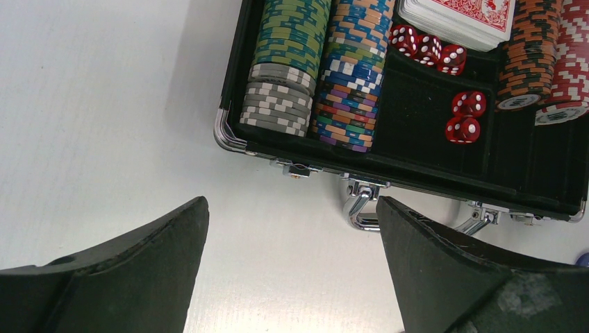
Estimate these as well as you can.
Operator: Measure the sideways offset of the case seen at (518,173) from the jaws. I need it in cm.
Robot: Something like 18.2 centimetres to the right.
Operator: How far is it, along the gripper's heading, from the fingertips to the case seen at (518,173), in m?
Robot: 0.067 metres more.
